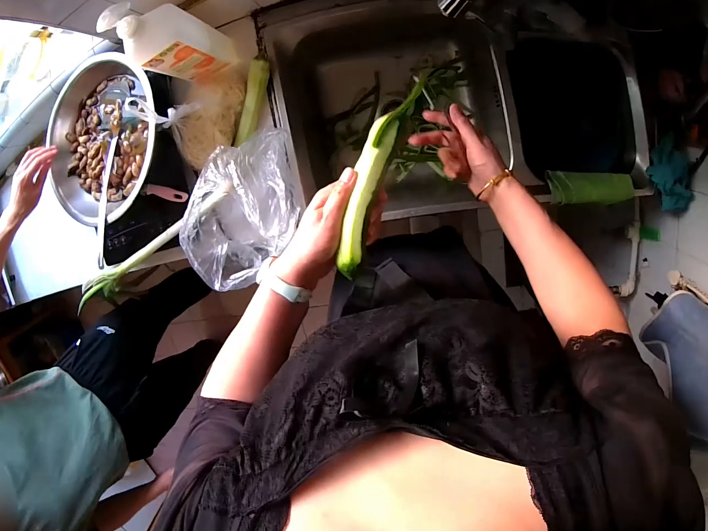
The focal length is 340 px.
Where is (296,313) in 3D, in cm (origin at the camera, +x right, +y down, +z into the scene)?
(-6.9, 5.7, 39.9)

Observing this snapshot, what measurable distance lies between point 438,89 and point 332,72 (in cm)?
23.5

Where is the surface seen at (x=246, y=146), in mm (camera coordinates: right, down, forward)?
(-177, -201, 523)

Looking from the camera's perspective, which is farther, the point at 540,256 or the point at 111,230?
the point at 111,230

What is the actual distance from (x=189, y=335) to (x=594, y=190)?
1273 mm

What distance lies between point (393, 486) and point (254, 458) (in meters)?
0.11

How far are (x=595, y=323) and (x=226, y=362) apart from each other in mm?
428

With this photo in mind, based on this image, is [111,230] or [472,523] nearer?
[472,523]

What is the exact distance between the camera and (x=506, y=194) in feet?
1.27

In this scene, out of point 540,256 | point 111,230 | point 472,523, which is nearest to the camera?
point 472,523

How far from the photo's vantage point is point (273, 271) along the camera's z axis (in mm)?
369

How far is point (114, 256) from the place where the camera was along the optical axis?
626mm

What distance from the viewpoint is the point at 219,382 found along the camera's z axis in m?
0.37

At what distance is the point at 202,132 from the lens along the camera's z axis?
507 mm

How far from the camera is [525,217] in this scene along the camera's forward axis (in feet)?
1.23

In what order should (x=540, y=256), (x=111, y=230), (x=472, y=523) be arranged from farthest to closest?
(x=111, y=230)
(x=540, y=256)
(x=472, y=523)

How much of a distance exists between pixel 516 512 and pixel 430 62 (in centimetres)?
80.0

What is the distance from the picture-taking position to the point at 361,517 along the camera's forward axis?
0.18 metres

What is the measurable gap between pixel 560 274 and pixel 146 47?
607 mm

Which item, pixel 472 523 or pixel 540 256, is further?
pixel 540 256

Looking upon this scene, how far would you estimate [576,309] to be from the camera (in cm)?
32.1

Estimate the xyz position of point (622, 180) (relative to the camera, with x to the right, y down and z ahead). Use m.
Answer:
(0.547, -0.183, 0.517)

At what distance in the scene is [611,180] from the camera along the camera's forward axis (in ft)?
1.71
